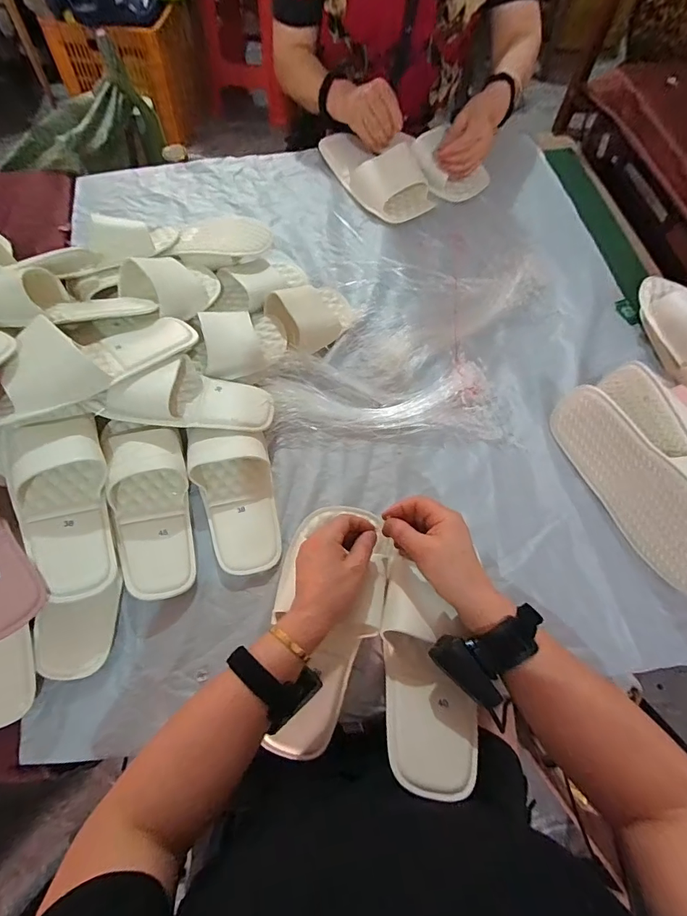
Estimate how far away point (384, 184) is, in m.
0.741
